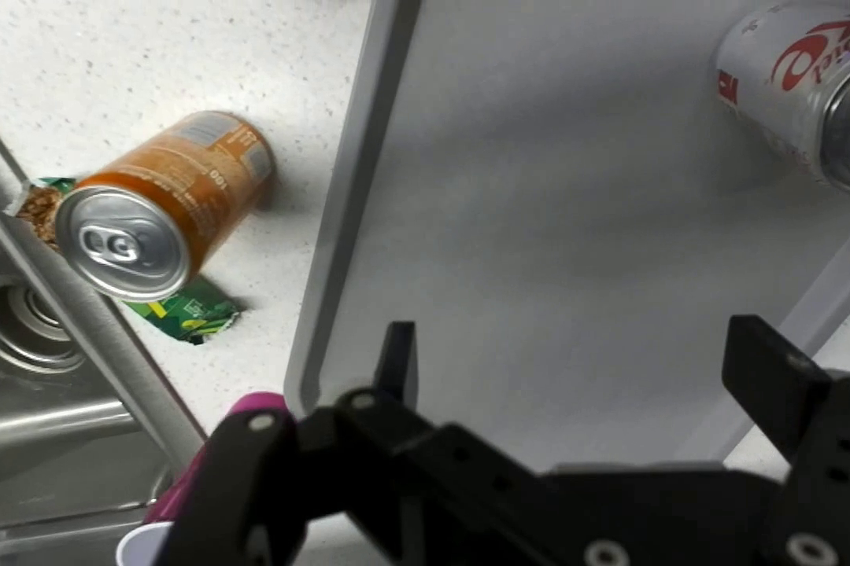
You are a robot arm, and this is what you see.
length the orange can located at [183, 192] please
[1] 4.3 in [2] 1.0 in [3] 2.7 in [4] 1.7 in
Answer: 1
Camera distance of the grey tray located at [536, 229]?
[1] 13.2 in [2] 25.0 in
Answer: 1
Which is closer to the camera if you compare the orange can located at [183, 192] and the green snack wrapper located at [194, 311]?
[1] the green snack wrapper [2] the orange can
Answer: 2
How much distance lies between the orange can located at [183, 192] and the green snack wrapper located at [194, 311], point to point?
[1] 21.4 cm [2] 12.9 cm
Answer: 2
